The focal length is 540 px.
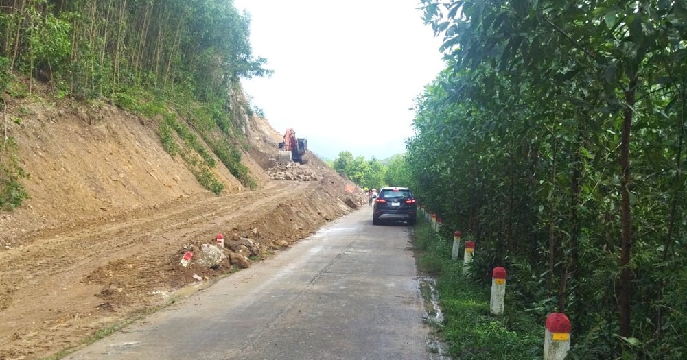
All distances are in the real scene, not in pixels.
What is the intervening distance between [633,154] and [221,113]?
42353 millimetres

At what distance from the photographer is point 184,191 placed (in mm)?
24456

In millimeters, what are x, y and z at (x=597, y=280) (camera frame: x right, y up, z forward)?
(2139, -846, 4604)

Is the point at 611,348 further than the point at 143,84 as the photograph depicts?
No

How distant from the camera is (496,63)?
3.26 meters

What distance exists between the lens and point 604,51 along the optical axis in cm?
345

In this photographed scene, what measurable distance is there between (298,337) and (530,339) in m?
2.61

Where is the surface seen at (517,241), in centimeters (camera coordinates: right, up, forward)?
(309, -109, 965)

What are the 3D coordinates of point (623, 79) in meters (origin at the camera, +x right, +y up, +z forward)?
(1.90, 0.69, 3.72)

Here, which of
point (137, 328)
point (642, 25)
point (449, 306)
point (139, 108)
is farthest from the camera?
point (139, 108)

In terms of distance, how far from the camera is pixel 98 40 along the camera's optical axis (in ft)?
72.7

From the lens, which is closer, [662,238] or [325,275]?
[662,238]

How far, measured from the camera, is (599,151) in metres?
4.12

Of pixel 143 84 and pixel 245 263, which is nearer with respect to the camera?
pixel 245 263

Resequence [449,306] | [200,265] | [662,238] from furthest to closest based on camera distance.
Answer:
[200,265] → [449,306] → [662,238]

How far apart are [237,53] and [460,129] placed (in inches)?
1681

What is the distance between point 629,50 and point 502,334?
419cm

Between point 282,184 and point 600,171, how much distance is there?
39.2 metres

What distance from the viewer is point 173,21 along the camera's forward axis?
3322 cm

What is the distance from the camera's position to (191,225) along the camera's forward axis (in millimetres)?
16302

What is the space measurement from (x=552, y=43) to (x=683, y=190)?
139 cm

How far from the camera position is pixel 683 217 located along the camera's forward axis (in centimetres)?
378

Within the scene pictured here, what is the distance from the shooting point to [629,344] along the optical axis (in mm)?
3709
